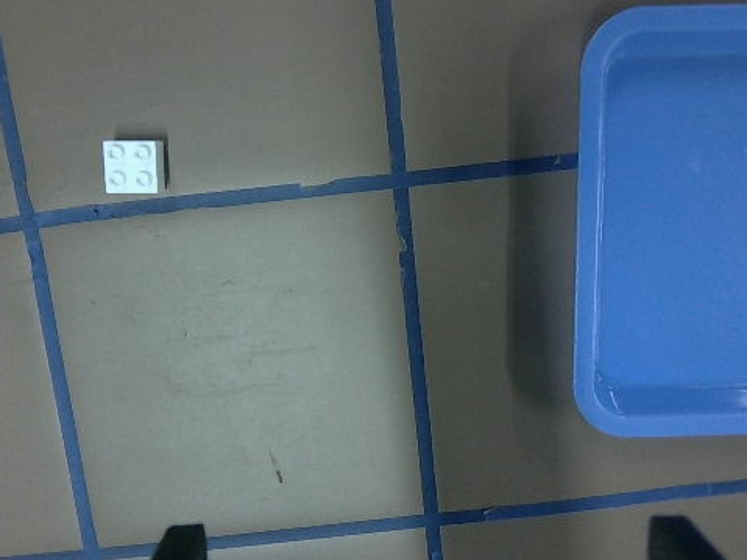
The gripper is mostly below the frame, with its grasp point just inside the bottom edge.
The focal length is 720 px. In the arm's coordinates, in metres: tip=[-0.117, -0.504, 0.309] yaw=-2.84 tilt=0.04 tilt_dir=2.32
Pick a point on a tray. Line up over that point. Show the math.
Tray: at (721, 200)
Where the gripper would land: (380, 294)
Error right in the picture ≈ 0.222 m
Error up in the picture ≈ 0.058 m
Picture right, in the arm's axes = (cos(yaw), sin(yaw)) = (cos(-2.84), sin(-2.84)) = (-0.955, -0.297)
Picture up, in the arm's axes = (-sin(yaw), cos(yaw)) = (0.297, -0.955)
Move = error right * picture right + error up * picture up = 0.222 * (-0.955, -0.297) + 0.058 * (0.297, -0.955) = (-0.195, -0.121) m
Target = tip + move = (-0.117, -0.504) + (-0.195, -0.121) = (-0.312, -0.625) m
Length of the move = sqrt((-0.195)^2 + (-0.121)^2) = 0.229 m
Lined up to begin with (within 0.02 m)? 0.229 >= 0.02, so no
